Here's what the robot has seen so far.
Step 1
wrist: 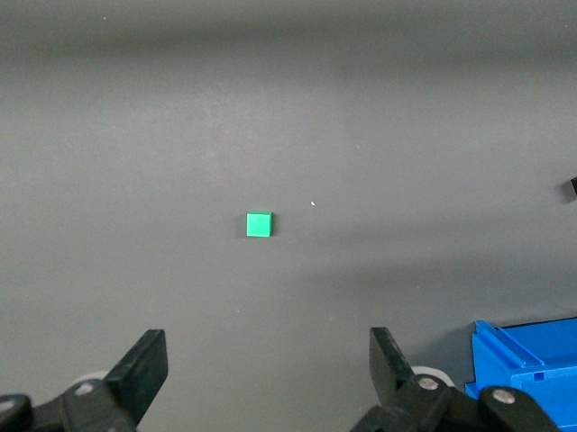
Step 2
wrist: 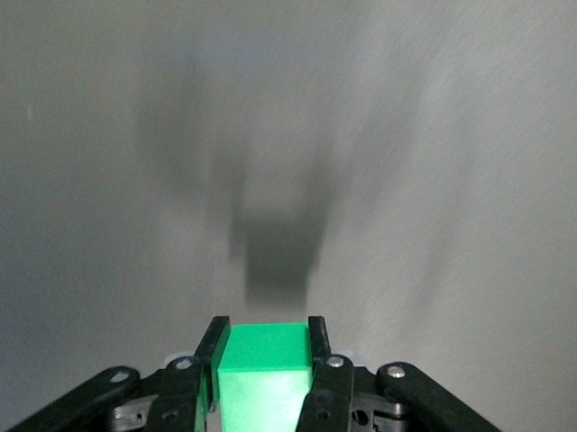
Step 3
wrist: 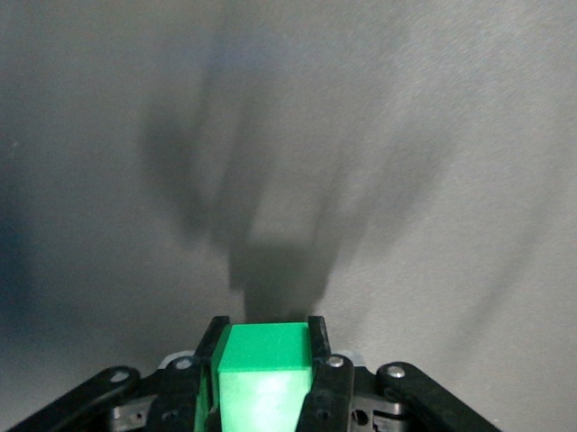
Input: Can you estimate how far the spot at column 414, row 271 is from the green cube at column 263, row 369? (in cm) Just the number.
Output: 8.9
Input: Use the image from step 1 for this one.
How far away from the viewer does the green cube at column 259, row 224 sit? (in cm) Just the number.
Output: 55.3
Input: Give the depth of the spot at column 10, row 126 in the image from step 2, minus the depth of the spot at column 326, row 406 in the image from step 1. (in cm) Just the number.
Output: -43.2
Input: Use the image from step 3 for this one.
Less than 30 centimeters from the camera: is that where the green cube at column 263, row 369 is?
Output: yes
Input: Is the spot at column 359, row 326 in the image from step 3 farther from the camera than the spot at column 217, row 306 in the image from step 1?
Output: no
